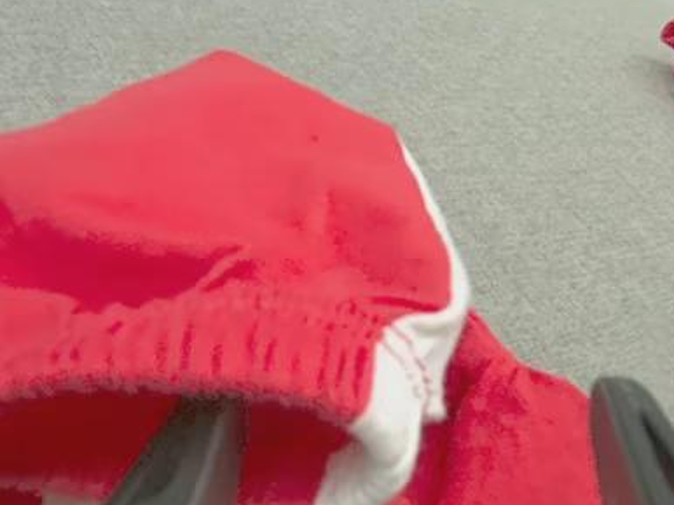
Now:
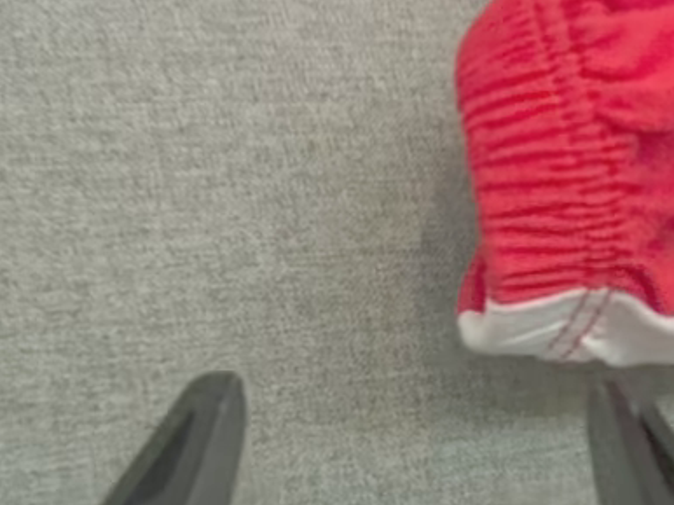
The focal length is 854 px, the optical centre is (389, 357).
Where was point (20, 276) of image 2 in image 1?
out of view
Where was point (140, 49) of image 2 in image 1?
out of view
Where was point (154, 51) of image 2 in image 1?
out of view
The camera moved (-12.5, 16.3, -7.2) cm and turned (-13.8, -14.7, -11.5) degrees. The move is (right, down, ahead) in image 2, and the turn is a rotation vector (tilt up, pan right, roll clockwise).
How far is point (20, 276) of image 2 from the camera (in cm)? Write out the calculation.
In image 1: out of view, so can't triangulate
Depth by eye ≈ 13.6 cm
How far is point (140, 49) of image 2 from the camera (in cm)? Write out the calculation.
In image 1: out of view, so can't triangulate
Depth by eye ≈ 15.2 cm
